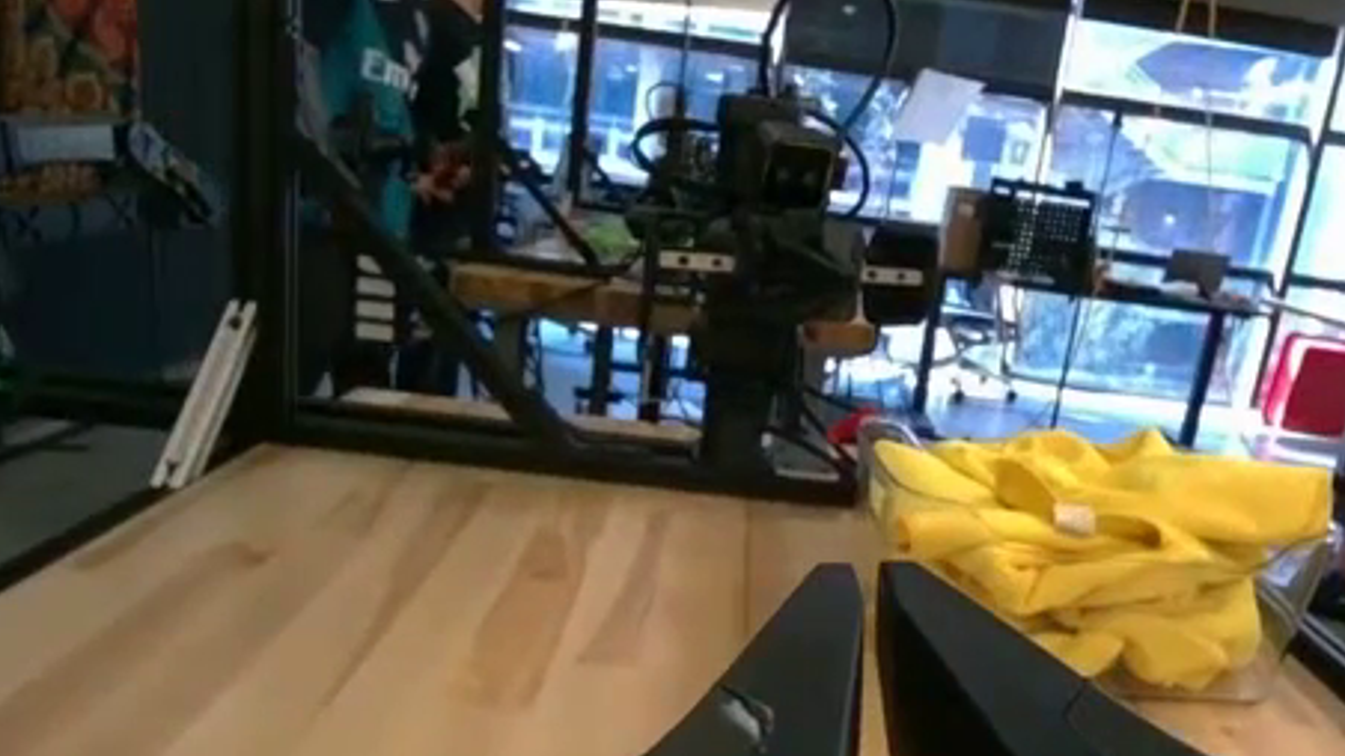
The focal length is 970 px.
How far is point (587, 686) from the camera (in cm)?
46.8
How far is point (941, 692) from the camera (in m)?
0.082
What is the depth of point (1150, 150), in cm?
464.2
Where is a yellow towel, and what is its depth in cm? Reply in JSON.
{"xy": [1105, 540], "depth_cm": 51.2}
